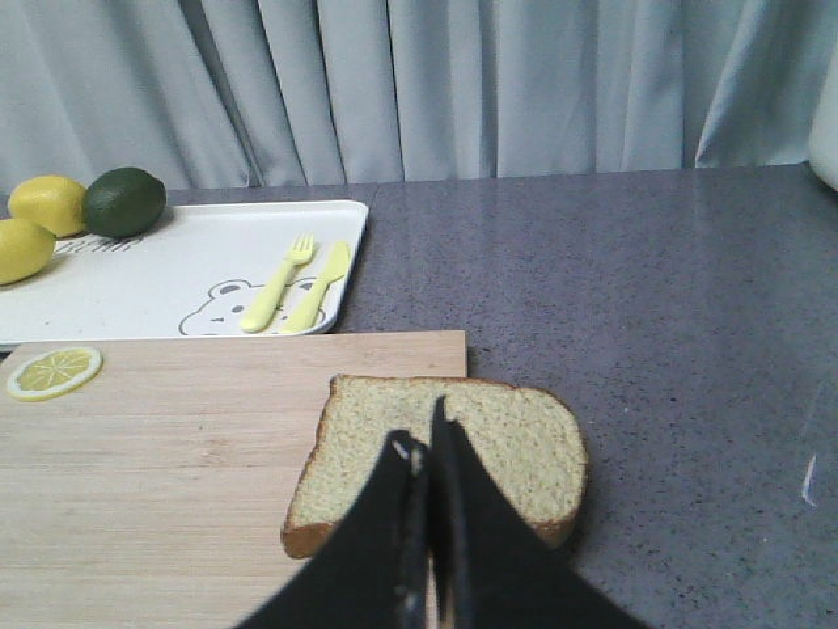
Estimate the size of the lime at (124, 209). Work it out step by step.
Actual span ≈ 7.1 cm
Edges: (124, 168), (124, 237)
Span in the image = 237 − 168 = 69 px
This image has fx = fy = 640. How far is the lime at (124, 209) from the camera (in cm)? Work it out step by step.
Distance from the camera = focal length × actual span / span in the image = 640 × 7.1 / 69 = 65.9 cm
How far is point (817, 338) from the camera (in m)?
0.445
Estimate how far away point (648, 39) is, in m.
0.677
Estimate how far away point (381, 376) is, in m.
0.417
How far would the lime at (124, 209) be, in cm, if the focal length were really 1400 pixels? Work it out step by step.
Distance from the camera = focal length × actual span / span in the image = 1400 × 7.1 / 69 = 144.1 cm
